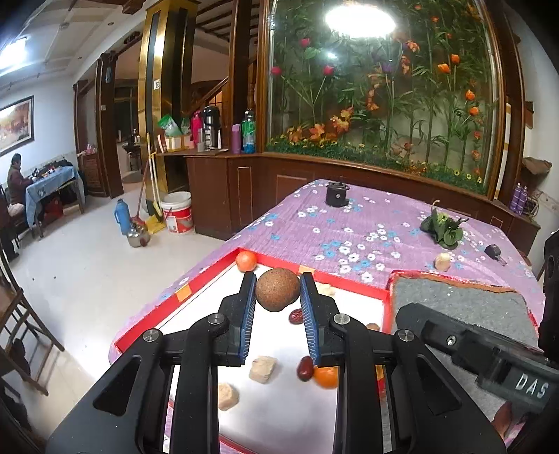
3D distance between the pale fruit @ x=443, y=261 and the round brown fruit @ x=278, y=289: 41 centimeters.
camera-nearest of the pale fruit @ x=443, y=261 and the purple flowered tablecloth @ x=349, y=227: The pale fruit.
distance the purple flowered tablecloth @ x=349, y=227 to the black cup @ x=337, y=196: 13 centimeters.
viewer distance to the black cup @ x=337, y=196: 60 centimeters.
the surface at x=158, y=167 depth: 184 centimeters.
depth to the round brown fruit @ x=278, y=289: 10 centimeters.
depth reading for the red-rimmed white tray @ x=280, y=412: 15 centimeters.
